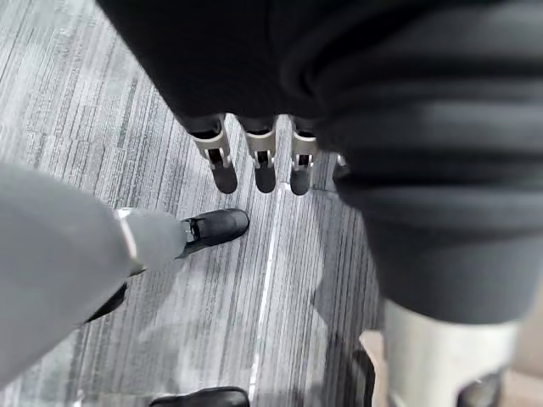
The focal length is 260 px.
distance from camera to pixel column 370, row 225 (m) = 0.07
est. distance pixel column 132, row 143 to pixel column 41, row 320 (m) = 0.56
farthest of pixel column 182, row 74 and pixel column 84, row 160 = pixel column 84, row 160
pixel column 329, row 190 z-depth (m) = 0.63
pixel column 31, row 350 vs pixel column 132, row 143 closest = pixel column 31, row 350
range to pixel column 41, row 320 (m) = 0.13
